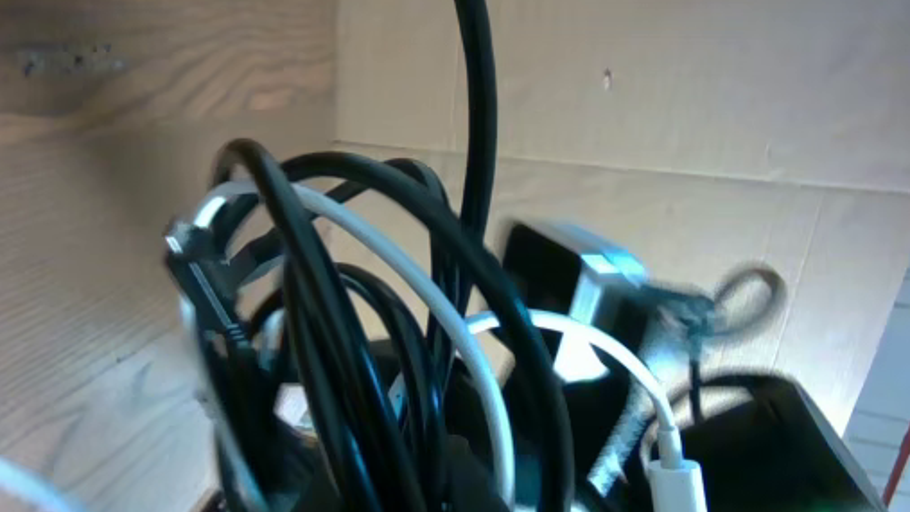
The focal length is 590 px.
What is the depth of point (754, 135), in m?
0.742
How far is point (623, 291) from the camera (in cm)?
16.9
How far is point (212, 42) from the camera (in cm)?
49.1
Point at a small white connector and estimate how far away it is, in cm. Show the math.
Position in the image: (672, 473)
Endpoints: (654, 506), (705, 497)
Apparent span = √((705 - 654)² + (506 - 497)²) = 52 px
Real span ≈ 1.7 cm
Depth = focal length × real span / apparent span = 590 × 1.7 / 52 = 19.3 cm
